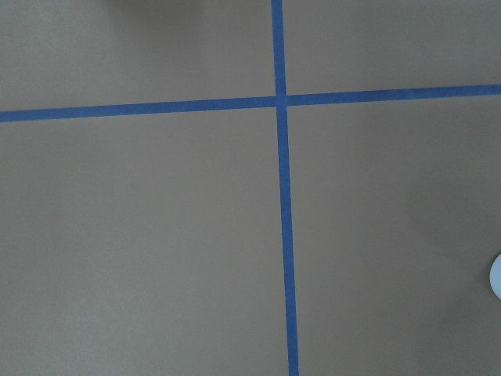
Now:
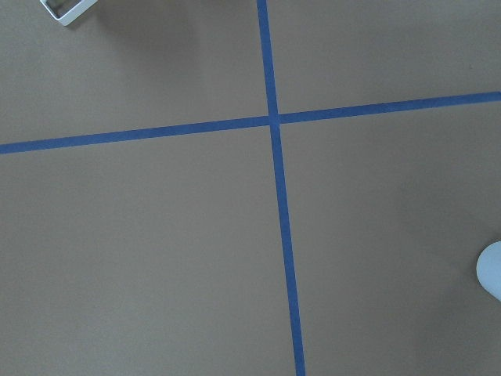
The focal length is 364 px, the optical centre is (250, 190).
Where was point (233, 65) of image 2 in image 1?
[240, 38]
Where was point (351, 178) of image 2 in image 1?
[361, 169]
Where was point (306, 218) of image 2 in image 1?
[310, 211]
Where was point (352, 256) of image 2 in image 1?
[357, 254]
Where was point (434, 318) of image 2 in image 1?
[441, 324]
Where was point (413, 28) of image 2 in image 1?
[441, 7]
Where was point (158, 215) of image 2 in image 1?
[150, 198]
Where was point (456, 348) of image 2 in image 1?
[461, 357]
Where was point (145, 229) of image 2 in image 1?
[135, 213]
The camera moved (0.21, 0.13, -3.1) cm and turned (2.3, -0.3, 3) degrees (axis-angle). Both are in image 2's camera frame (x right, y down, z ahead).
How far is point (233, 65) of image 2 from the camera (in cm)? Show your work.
In image 1: (240, 38)
Lens distortion: small
Corrected for the turn = (240, 38) rotated by (-2.3, 0.3, -3) degrees = (235, 56)
Parallax in y = 56 - 65 = -9 px, too small to triangulate
Depth by eye: about 37.6 cm
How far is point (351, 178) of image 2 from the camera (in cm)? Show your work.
In image 1: (361, 169)
Lens distortion: small
Corrected for the turn = (361, 169) rotated by (-2.3, 0.3, -3) degrees = (362, 178)
Parallax in x = 362 - 351 = 11 px
Pixels from centre = 362 - 250 = 112 px
Depth = (focal length * move right - pixels from centre * move ahead) / parallax = (364 * 0.21 - 112 * (-3.1)) / 11 = (76.44 - (-347.2)) / 11 = 423.64 / 11 = 38.5 cm
